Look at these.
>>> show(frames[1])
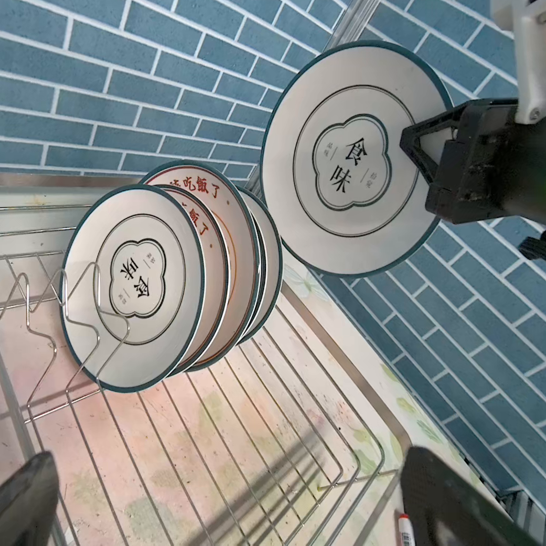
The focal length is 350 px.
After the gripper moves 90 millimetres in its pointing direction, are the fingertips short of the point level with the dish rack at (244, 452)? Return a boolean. true
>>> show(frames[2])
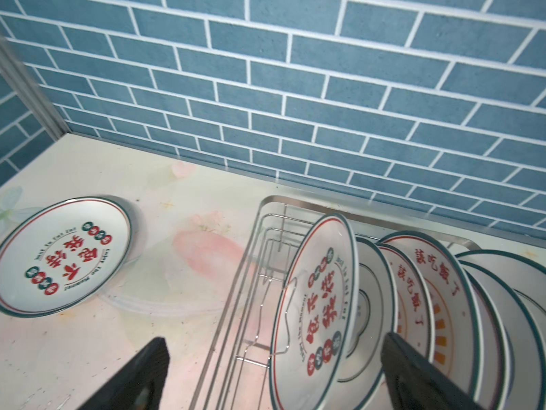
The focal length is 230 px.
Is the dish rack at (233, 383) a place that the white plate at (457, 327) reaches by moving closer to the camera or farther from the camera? farther
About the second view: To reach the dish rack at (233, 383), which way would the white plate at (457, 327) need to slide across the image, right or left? left
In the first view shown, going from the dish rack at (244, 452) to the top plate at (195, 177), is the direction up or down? up
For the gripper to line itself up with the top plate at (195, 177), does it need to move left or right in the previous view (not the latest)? left
